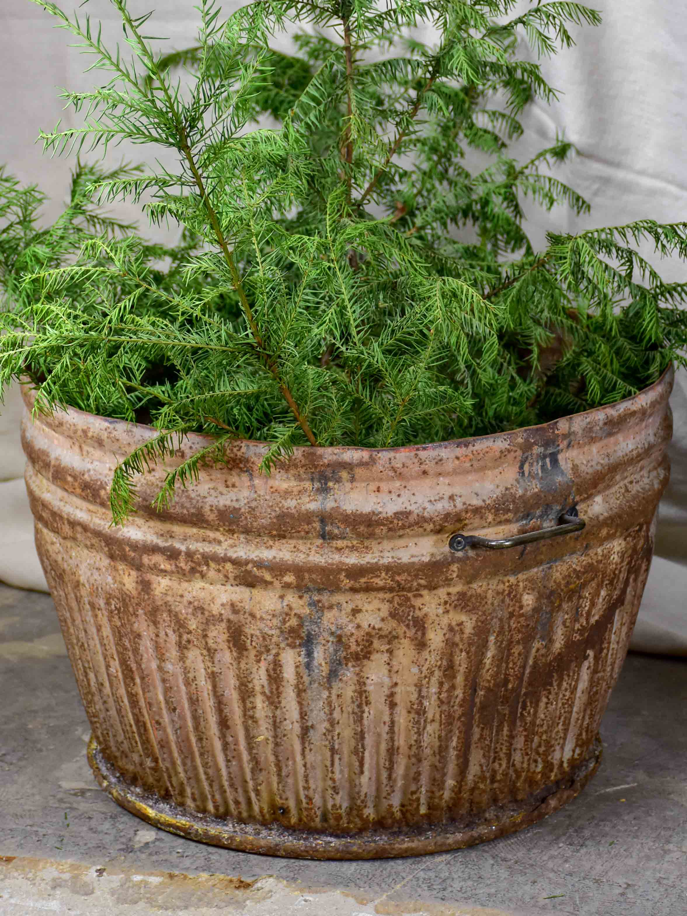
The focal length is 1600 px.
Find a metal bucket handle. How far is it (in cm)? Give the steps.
Location: (520, 539)
Edges: (449, 548), (584, 522)
Size in pixels = √((584 − 449)² + (548 − 522)²) = 137 px
True size ≈ 9.3 cm
Distance from the camera = focal length × true size ÷ size in pixels = 1600 × 9.3 ÷ 137 = 108.6 cm
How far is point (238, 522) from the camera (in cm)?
106.5
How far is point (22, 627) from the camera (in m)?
1.58
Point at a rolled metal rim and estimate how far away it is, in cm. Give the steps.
Location: (388, 452)
Edges: (31, 406), (672, 374)
Size in pixels = √((672 − 31)² + (406 − 374)²) = 642 px
True size ≈ 42.8 cm
Distance from the camera = focal length × true size ÷ size in pixels = 1600 × 42.8 ÷ 642 = 106.7 cm
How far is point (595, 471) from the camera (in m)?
1.11
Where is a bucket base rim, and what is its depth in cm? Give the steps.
Location: (341, 841)
Edges: (125, 808), (590, 779)
Size in pixels = √((590 − 125)² + (808 − 779)²) = 466 px
True size ≈ 34.6 cm
Distance from the camera = focal length × true size ÷ size in pixels = 1600 × 34.6 ÷ 466 = 118.8 cm
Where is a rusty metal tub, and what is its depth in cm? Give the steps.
Location: (353, 627)
Edges: (69, 650), (637, 600)
Size in pixels = √((637 − 69)² + (650 − 600)²) = 570 px
True size ≈ 40.0 cm
Distance from the camera = focal length × true size ÷ size in pixels = 1600 × 40.0 ÷ 570 = 112.3 cm
